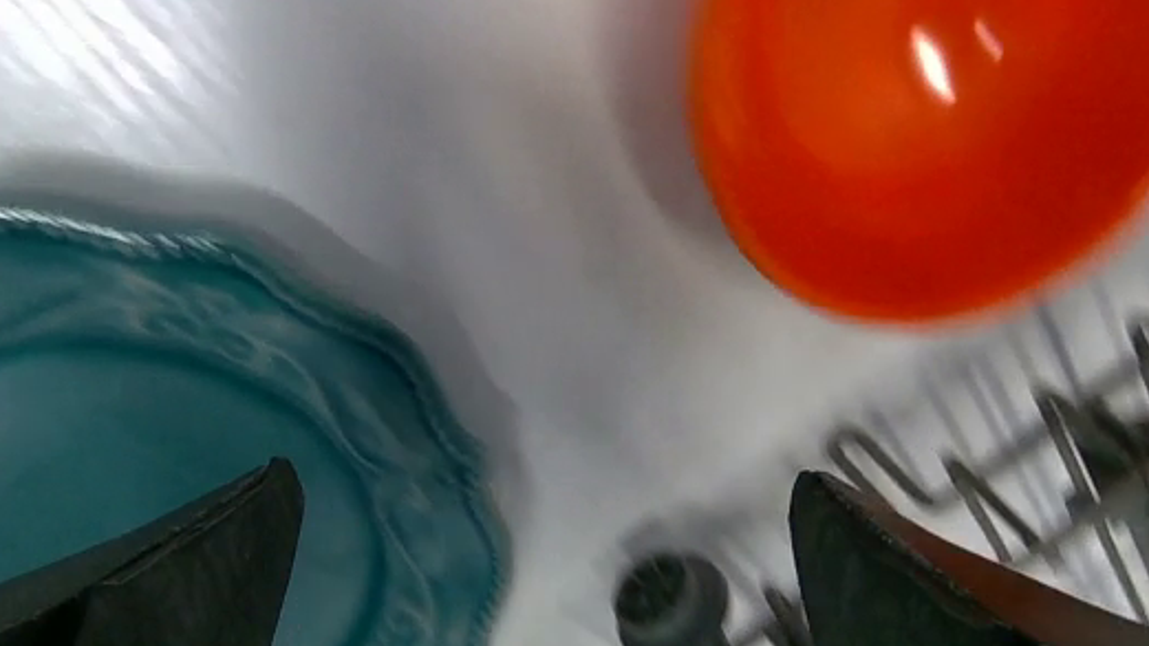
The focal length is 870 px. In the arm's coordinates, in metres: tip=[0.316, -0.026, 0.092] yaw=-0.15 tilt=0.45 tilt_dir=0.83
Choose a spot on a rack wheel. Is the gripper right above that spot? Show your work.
Rack wheel: at (669, 605)
Going straight down, the gripper lands at: (474, 299)
Offset right in the image ≈ 0.045 m
Offset up in the image ≈ -0.082 m
Image right, in the arm's axes = (cos(yaw), sin(yaw)) = (cos(-0.15), sin(-0.15)) = (0.989, -0.149)
Image up, in the arm's axes = (-sin(yaw), cos(yaw)) = (0.149, 0.989)
Move = offset right · image right + offset up · image up = 0.045 · (0.989, -0.149) + (-0.082) · (0.149, 0.989) = (0.032, -0.088) m
Goal = tip + move = (0.316, -0.026) + (0.032, -0.088) = (0.348, -0.114) m
Distance to move = √(0.032² + (-0.088)²) = 0.094 m
Lined up (within 0.02 m)? 0.094 ≥ 0.02, so no
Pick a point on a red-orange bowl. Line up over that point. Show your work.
Red-orange bowl: at (978, 69)
Going straight down, the gripper lands at: (474, 299)
Offset right in the image ≈ 0.110 m
Offset up in the image ≈ 0.057 m
Image right, in the arm's axes = (cos(yaw), sin(yaw)) = (cos(-0.15), sin(-0.15)) = (0.989, -0.149)
Image up, in the arm's axes = (-sin(yaw), cos(yaw)) = (0.149, 0.989)
Move = offset right · image right + offset up · image up = 0.110 · (0.989, -0.149) + 0.057 · (0.149, 0.989) = (0.117, 0.040) m
Goal = tip + move = (0.316, -0.026) + (0.117, 0.040) = (0.433, 0.014) m
Distance to move = √(0.117² + 0.040²) = 0.124 m
Lined up before moving (within 0.02 m)? 0.124 ≥ 0.02, so no
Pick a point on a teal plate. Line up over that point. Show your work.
Teal plate: at (120, 488)
Going straight down, the gripper lands at: (474, 299)
Offset right in the image ≈ -0.092 m
Offset up in the image ≈ -0.040 m
Image right, in the arm's axes = (cos(yaw), sin(yaw)) = (cos(-0.15), sin(-0.15)) = (0.989, -0.149)
Image up, in the arm's axes = (-sin(yaw), cos(yaw)) = (0.149, 0.989)
Move = offset right · image right + offset up · image up = -0.092 · (0.989, -0.149) + (-0.040) · (0.149, 0.989) = (-0.097, -0.026) m
Goal = tip + move = (0.316, -0.026) + (-0.097, -0.026) = (0.219, -0.052) m
Distance to move = √((-0.097)² + (-0.026)²) = 0.100 m
Lined up before moving (within 0.02 m)? 0.100 ≥ 0.02, so no
